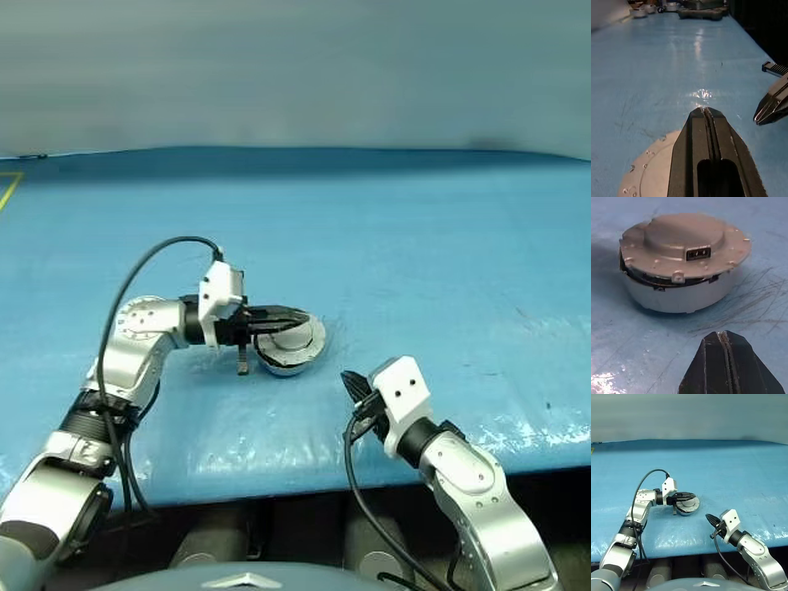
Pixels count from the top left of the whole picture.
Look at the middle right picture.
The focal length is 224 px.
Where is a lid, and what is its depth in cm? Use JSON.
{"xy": [686, 242], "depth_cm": 15.1}
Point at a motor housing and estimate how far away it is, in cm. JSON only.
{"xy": [680, 292], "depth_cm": 14.7}
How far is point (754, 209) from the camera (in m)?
0.293
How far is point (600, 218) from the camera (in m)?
0.286
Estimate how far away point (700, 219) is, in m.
0.156
